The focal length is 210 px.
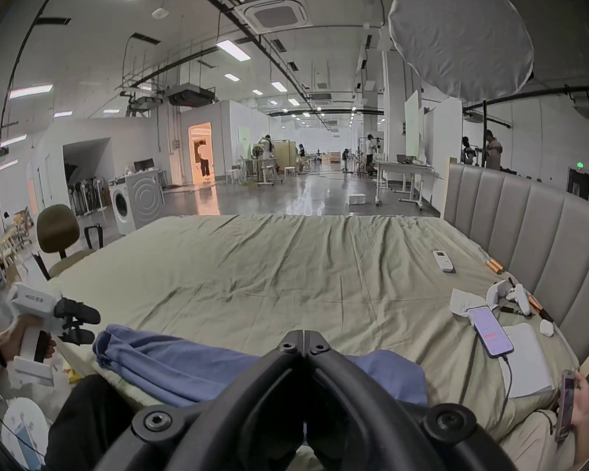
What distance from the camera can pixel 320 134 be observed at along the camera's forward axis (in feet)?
23.658

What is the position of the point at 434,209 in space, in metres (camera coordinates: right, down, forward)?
(2.336, -0.449, 3.038)

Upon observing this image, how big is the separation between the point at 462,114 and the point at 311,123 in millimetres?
6180

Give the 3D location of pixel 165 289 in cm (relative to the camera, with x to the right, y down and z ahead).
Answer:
(-40.4, 16.4, 57.2)

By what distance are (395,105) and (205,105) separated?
6483 millimetres

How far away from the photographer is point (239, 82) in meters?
6.608

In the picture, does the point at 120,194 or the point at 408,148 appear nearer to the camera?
the point at 120,194

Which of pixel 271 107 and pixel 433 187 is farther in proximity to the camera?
pixel 271 107

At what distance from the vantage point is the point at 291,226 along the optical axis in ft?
3.467

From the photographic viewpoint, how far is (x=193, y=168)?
7272 mm

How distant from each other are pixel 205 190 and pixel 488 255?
250.32 inches

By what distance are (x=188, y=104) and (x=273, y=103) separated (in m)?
3.210

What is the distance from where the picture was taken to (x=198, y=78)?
19.477 feet

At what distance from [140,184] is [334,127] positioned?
22.056 ft

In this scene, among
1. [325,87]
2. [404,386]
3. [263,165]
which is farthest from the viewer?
[325,87]

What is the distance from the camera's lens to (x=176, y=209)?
405.9 centimetres

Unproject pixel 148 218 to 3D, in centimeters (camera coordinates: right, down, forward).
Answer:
(-204.0, -24.6, 252.3)

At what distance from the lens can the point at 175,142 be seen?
6825 mm

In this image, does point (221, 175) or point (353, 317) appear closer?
point (353, 317)

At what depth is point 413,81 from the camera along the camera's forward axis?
14.448 feet

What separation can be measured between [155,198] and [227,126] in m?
5.283

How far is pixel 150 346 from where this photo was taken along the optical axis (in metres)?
0.354

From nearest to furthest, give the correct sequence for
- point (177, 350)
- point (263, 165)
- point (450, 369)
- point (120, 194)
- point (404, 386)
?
point (404, 386) < point (450, 369) < point (177, 350) < point (120, 194) < point (263, 165)
